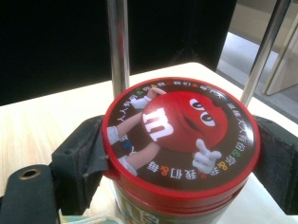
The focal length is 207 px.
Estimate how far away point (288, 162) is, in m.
0.070
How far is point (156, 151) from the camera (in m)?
0.073
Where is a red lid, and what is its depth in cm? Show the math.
Pixel: (179, 128)
Endpoints: (104, 145), (259, 145)
Apparent size = 259 − 104 = 155 px
Physical size ≈ 5.8 cm
Distance from the camera = focal length × physical size / apparent size = 207 × 5.8 / 155 = 7.7 cm
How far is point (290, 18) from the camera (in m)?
1.254
